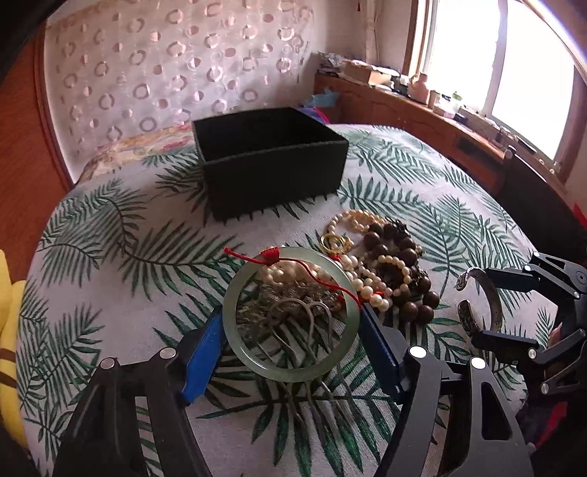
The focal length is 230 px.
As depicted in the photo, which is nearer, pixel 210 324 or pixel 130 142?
pixel 210 324

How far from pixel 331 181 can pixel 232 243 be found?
0.10m

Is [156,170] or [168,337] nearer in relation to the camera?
[168,337]

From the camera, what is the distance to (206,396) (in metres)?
0.10

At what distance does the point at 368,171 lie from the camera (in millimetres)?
260

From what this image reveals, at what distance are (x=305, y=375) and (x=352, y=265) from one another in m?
0.08

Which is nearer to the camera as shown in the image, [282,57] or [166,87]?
[166,87]

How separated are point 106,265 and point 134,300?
0.06 m

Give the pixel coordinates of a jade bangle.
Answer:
[290,374]

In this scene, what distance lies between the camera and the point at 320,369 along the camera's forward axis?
0.344 ft

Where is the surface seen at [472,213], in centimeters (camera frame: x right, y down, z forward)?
(24.1, -4.8, 22.9)

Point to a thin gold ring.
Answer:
[336, 242]

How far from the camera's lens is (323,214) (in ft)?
0.65

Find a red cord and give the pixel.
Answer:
(322, 282)

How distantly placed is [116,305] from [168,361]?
0.11m

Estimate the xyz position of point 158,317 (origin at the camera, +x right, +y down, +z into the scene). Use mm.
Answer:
(-89, 45, 126)

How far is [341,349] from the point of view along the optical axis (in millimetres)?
108

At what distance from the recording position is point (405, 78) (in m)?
1.24

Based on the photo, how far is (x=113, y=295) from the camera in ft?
0.43

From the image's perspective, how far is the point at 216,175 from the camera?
0.15 meters

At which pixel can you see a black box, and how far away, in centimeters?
(272,176), 17.2 centimeters
